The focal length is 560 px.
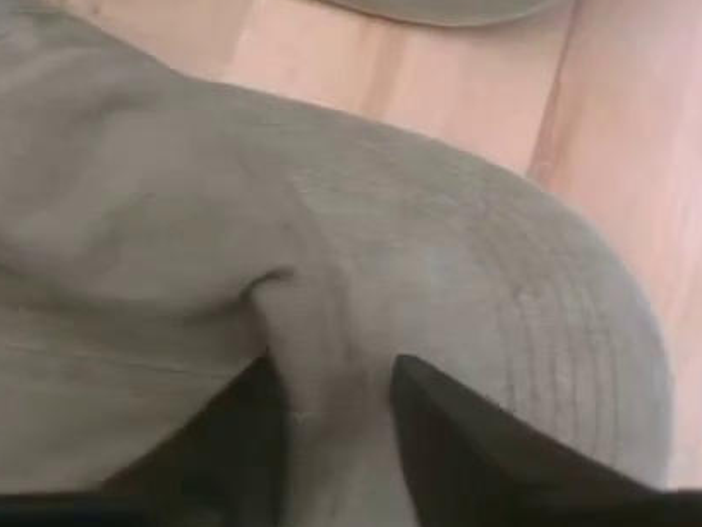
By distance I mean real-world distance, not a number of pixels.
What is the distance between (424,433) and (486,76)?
0.381 ft

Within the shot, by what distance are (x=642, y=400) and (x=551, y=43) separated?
0.346 feet

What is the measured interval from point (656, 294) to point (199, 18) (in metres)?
0.153

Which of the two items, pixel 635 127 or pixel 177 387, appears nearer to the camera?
pixel 177 387

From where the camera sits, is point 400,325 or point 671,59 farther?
point 671,59

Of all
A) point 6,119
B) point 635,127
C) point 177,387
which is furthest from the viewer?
point 635,127

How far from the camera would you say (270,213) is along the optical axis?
0.358 feet

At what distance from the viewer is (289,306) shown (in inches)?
4.17

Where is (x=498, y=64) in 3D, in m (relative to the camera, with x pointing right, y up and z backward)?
(0.042, 0.057, -0.168)

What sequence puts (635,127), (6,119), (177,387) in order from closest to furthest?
(6,119) < (177,387) < (635,127)

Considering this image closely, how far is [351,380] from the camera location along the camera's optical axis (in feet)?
0.361

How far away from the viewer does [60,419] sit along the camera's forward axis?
11.2cm

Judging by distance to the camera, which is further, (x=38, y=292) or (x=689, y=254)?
(x=689, y=254)

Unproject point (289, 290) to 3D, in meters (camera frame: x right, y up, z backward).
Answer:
(-0.012, -0.005, -0.106)

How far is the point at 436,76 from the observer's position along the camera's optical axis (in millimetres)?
163

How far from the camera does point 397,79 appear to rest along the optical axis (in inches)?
6.31

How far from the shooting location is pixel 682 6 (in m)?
0.185

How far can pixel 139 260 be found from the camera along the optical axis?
101mm

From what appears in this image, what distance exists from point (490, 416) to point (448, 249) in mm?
49

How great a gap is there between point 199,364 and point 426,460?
2.20 inches

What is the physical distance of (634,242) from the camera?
174 millimetres

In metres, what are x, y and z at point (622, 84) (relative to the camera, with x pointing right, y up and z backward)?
(0.080, 0.053, -0.178)

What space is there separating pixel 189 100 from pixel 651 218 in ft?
0.456
